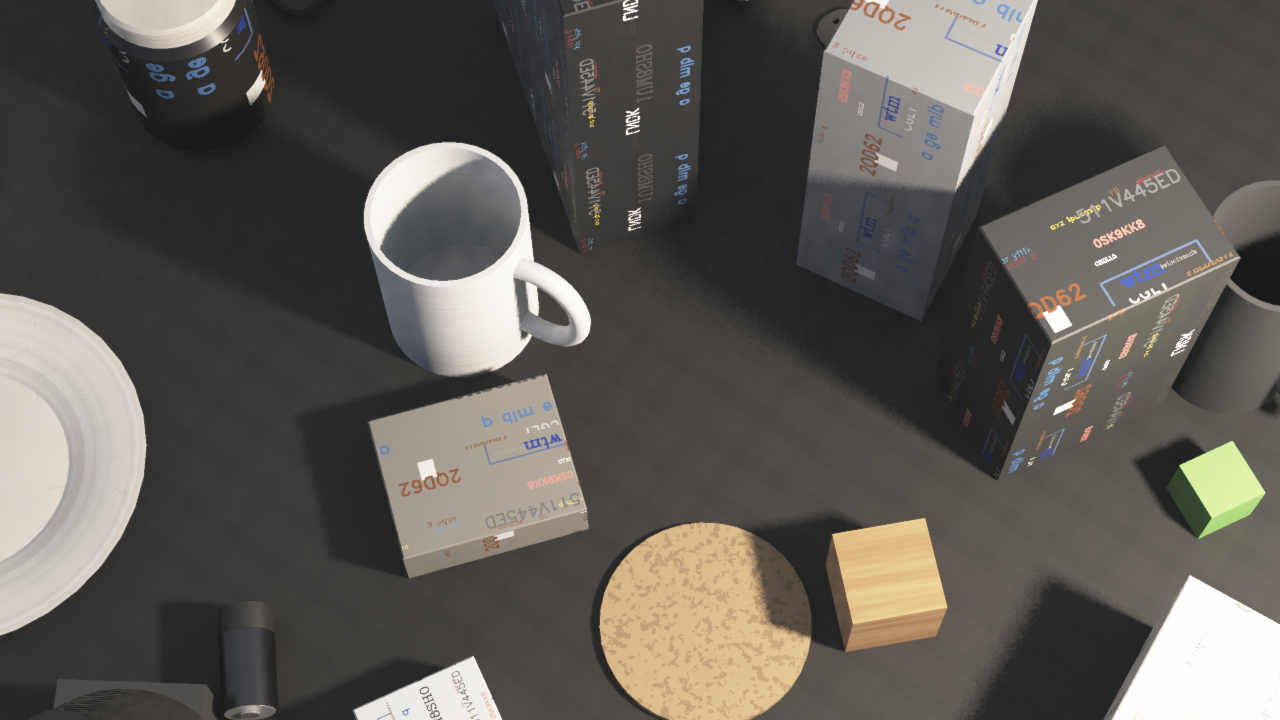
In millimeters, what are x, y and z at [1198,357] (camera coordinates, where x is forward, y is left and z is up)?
(1027, -266, 1)

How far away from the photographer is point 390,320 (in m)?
1.06

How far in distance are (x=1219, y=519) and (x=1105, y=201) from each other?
18.3cm

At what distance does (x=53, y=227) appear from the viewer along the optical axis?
1.11 metres

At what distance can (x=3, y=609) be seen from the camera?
39.83 inches

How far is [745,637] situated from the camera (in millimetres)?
1013

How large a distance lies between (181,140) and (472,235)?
16.1 cm

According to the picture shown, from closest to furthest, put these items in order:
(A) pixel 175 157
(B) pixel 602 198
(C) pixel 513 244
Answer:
(C) pixel 513 244 < (B) pixel 602 198 < (A) pixel 175 157

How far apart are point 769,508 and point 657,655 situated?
0.303 feet

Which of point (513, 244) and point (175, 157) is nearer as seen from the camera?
point (513, 244)

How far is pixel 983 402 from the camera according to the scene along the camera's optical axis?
1.02m

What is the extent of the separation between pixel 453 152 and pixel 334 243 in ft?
0.39

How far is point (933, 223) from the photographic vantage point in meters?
0.99

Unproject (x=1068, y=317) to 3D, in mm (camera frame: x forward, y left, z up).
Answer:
(909, -181, 18)

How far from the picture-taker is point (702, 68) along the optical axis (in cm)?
114.7

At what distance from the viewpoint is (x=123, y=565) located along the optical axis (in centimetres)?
103.4

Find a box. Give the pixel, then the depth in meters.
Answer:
[1081,310], 0.911 meters
